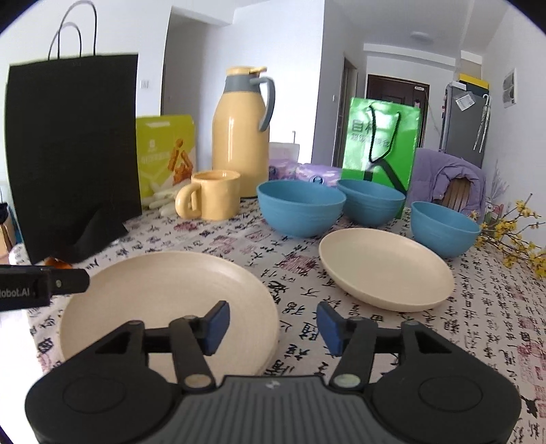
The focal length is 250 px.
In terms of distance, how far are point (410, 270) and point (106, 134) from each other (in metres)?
0.548

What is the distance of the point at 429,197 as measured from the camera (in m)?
1.024

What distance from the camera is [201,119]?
3.366 metres

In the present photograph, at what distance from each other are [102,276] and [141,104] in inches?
108.01

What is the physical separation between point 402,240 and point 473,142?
2.959m

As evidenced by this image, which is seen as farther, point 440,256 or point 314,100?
point 314,100

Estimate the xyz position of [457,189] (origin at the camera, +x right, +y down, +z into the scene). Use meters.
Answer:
(0.860, -0.267, 0.938)

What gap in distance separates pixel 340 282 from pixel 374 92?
5.026 m

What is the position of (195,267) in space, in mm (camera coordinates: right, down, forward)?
(-88, 23, 274)

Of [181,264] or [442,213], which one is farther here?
[442,213]

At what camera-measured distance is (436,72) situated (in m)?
3.042

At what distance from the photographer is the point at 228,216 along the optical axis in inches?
18.37

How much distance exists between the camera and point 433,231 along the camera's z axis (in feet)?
1.183

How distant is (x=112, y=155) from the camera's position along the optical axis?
363 millimetres

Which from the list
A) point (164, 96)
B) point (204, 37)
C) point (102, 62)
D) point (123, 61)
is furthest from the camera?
point (164, 96)

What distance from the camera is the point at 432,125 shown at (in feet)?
11.648

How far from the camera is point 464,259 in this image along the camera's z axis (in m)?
0.393
